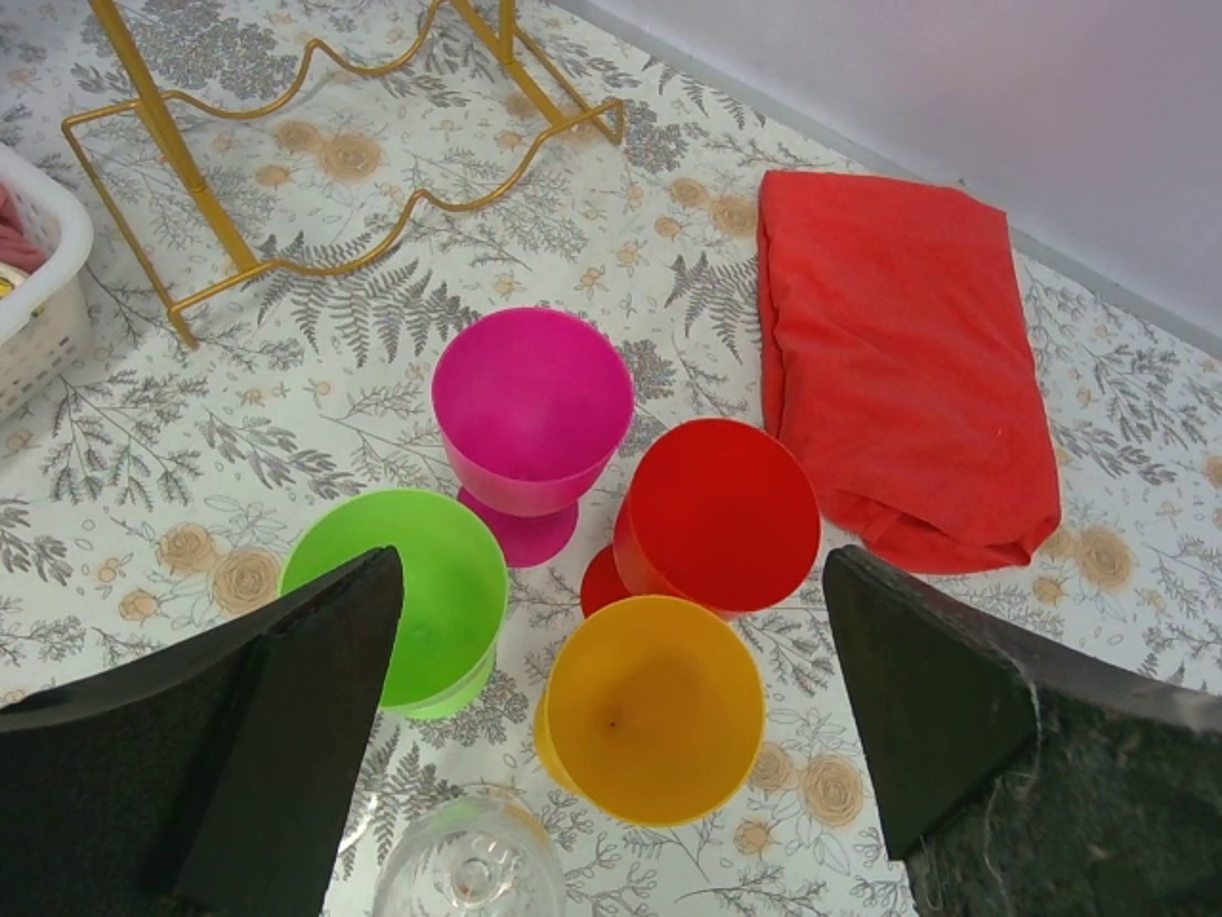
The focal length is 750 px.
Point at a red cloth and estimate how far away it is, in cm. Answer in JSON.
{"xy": [902, 392], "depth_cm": 49.8}
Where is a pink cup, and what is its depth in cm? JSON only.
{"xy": [531, 390], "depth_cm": 37.2}
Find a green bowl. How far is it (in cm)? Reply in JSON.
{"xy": [455, 574], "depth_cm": 32.9}
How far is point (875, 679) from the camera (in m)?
0.123
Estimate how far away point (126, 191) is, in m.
0.503
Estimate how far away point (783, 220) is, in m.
0.557
